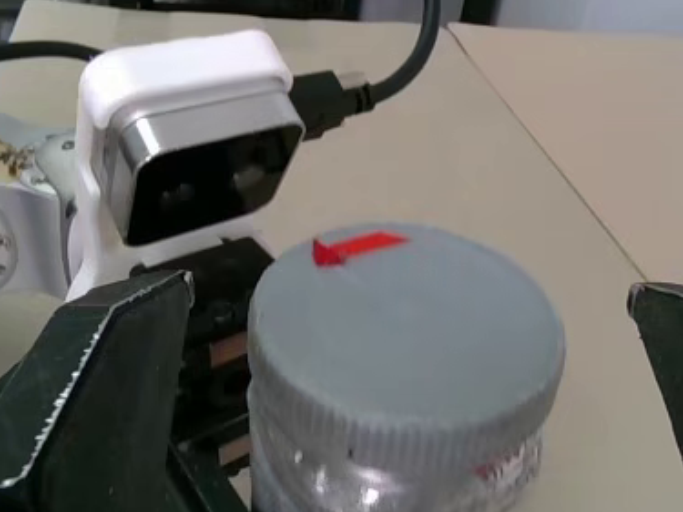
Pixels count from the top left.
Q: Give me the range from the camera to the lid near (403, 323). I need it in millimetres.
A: 110
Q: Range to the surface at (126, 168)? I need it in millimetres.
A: 147
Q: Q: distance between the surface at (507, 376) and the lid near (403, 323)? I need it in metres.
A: 0.017
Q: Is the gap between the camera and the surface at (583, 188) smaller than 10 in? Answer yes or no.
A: no
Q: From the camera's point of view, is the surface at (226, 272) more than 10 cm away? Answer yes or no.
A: yes
